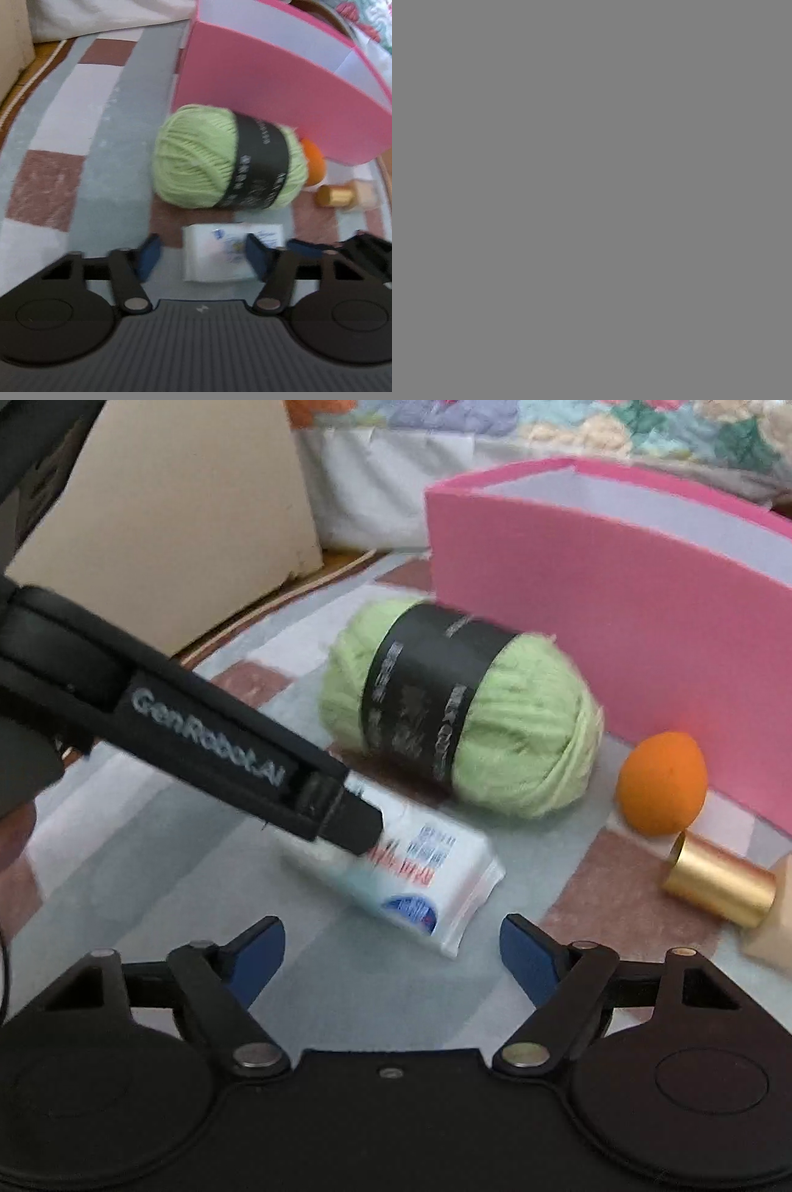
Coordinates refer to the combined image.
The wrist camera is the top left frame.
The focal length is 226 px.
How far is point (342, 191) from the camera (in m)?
0.205
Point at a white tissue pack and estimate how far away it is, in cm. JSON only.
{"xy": [222, 251], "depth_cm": 15.3}
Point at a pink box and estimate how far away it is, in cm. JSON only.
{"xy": [283, 88], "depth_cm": 17.0}
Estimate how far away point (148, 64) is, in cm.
24.8
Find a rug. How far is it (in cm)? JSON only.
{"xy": [47, 181], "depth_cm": 15.8}
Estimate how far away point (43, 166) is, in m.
0.162
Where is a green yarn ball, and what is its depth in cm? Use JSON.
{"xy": [225, 158], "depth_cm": 13.0}
